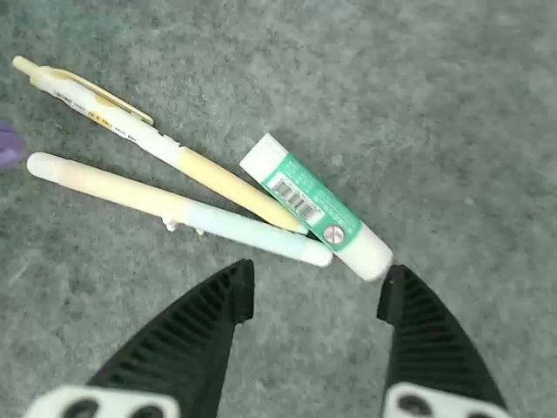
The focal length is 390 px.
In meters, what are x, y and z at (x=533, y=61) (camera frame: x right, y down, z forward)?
(0.120, -0.072, 0.191)

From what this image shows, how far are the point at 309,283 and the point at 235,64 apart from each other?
4.37 inches

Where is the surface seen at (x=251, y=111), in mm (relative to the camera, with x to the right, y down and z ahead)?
(-16, -46, 184)

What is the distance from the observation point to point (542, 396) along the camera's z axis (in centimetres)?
21.6

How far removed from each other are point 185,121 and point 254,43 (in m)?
0.05

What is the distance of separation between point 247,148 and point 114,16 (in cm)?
8.2

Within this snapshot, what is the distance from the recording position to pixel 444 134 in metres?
0.19

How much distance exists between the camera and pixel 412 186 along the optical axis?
0.637ft

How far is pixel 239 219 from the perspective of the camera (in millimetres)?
182

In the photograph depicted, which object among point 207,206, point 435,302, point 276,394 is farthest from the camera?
point 276,394

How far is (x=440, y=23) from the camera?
185mm

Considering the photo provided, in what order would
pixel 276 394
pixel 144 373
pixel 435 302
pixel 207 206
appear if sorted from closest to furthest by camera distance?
1. pixel 144 373
2. pixel 435 302
3. pixel 207 206
4. pixel 276 394

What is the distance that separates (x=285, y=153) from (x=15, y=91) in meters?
0.12

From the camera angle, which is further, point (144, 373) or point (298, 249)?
point (298, 249)

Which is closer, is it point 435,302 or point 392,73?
point 435,302

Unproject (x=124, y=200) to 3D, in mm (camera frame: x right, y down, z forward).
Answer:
(-74, -4, 178)

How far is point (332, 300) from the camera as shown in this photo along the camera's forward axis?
0.20 m

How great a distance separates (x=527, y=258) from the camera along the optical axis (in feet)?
0.67

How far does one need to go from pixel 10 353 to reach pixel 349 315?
0.550 feet

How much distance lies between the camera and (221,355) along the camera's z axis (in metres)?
0.10

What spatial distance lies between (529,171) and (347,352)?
12.9 centimetres

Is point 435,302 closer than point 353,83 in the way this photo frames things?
Yes

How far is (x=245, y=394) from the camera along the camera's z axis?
0.20 meters
